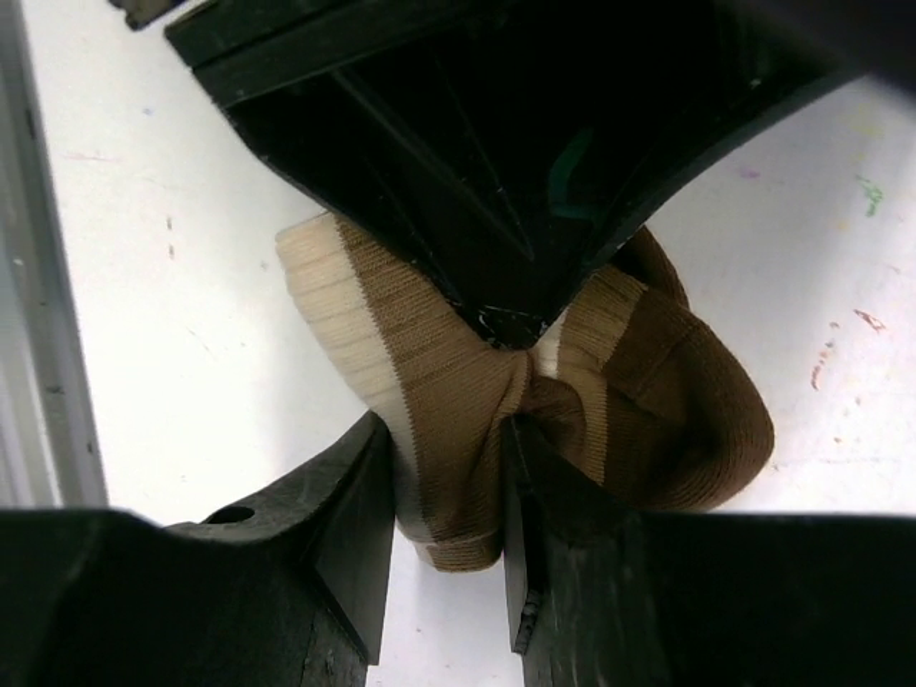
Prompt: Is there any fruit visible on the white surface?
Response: No, there is none.

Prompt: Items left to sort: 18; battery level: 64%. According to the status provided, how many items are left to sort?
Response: There are 18 items left to sort.

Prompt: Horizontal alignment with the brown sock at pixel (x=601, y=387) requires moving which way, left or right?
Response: right

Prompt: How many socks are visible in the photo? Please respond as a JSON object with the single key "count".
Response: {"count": 1}

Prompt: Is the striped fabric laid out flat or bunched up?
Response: Bunched up.

